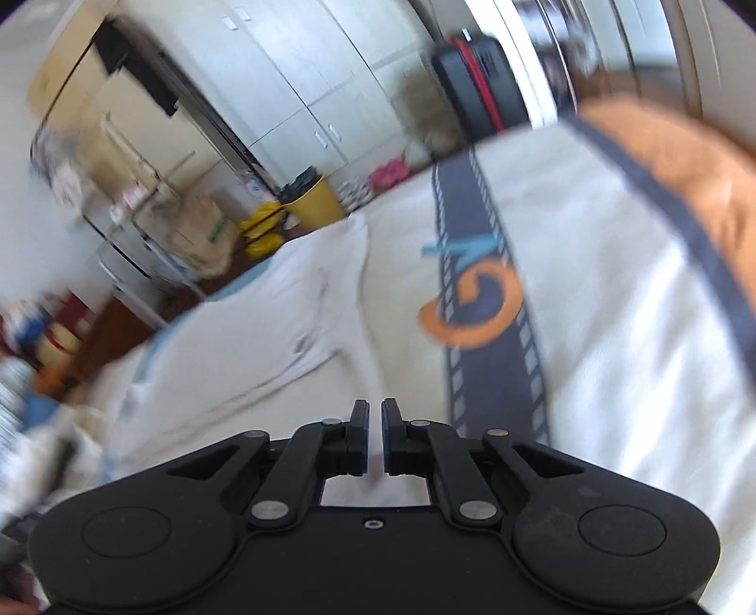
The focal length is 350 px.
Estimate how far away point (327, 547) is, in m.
0.05
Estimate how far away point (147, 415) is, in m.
0.43
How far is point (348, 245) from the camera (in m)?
0.39
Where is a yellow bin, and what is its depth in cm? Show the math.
Location: (319, 208)
Endpoints: (301, 221), (335, 195)
Size in pixels = √((335 - 301)² + (221 - 195)²) = 43 px
Real size ≈ 19.1 cm
Distance from the camera = focal length · real size / size in pixels = 350 · 19.1 / 43 = 155.5 cm
